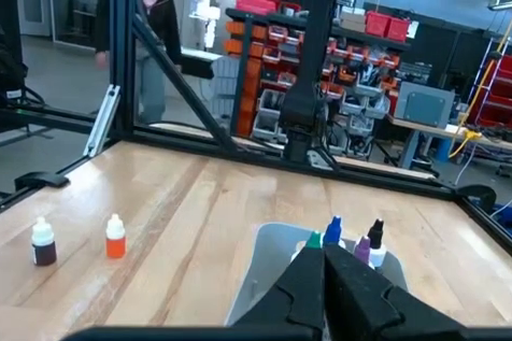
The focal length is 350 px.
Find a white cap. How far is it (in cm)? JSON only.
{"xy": [43, 235], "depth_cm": 33.1}
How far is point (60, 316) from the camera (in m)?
0.292
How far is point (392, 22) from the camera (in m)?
2.053
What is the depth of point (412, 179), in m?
0.790
